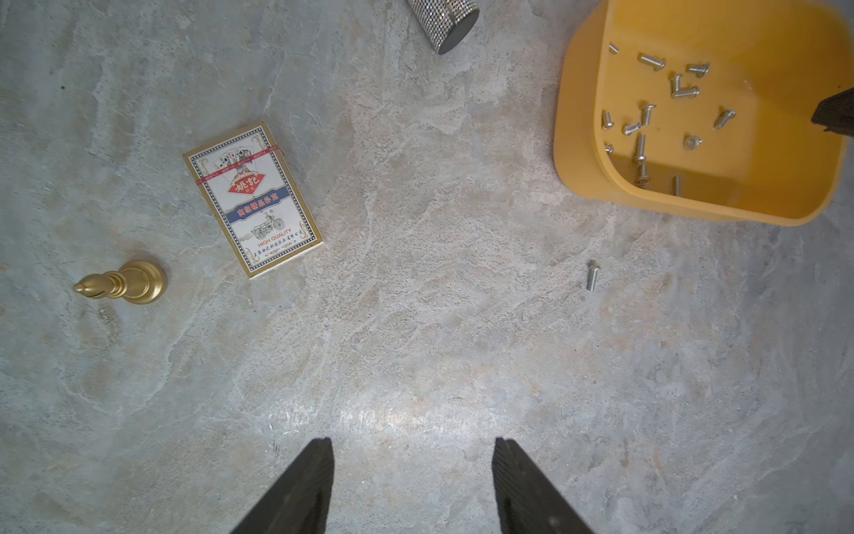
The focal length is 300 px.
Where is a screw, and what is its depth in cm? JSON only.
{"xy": [727, 114], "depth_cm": 29.3}
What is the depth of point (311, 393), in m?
0.238
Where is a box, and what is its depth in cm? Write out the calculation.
Location: (238, 167)
Edges: (215, 217), (292, 178)
Apparent size = sqrt((292 - 215)**2 + (217 - 178)**2) = 86 px
Real size ~ 5.6 cm
Depth = focal length * real size / apparent size = 300 * 5.6 / 86 = 19.5 cm
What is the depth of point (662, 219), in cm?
29.4
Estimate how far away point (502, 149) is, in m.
0.257
